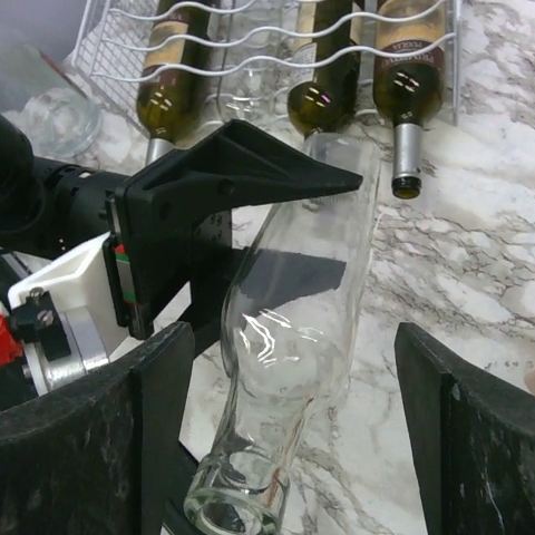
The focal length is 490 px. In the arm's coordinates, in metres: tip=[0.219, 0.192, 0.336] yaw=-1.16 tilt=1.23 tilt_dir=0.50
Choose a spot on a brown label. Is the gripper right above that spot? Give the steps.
Brown label: at (410, 45)
Spot straight below the gripper: (321, 352)
Gap right in the image ≈ 0.046 m
Gap up in the image ≈ 0.329 m
Image right, in the arm's axes = (cos(yaw), sin(yaw)) = (cos(-1.16), sin(-1.16)) = (0.399, -0.917)
Image up, in the arm's axes = (-sin(yaw), cos(yaw)) = (0.917, 0.399)
Move = gap right × image right + gap up × image up = 0.046 × (0.399, -0.917) + 0.329 × (0.917, 0.399) = (0.320, 0.089) m
Goal = tip + move = (0.219, 0.192) + (0.320, 0.089) = (0.539, 0.281) m
Distance to move = √(0.320² + 0.089²) = 0.332 m
Lined up (within 0.02 m)? 0.332 ≥ 0.02, so no
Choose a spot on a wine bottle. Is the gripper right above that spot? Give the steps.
Wine bottle: at (322, 95)
Spot straight below the gripper: (321, 352)
Gap right in the image ≈ -0.043 m
Gap up in the image ≈ 0.296 m
Image right, in the arm's axes = (cos(yaw), sin(yaw)) = (cos(-1.16), sin(-1.16)) = (0.399, -0.917)
Image up, in the arm's axes = (-sin(yaw), cos(yaw)) = (0.917, 0.399)
Move = gap right × image right + gap up × image up = -0.043 × (0.399, -0.917) + 0.296 × (0.917, 0.399) = (0.254, 0.158) m
Goal = tip + move = (0.219, 0.192) + (0.254, 0.158) = (0.473, 0.350) m
Distance to move = √(0.254² + 0.158²) = 0.299 m
Lined up (within 0.02 m)? 0.299 ≥ 0.02, so no
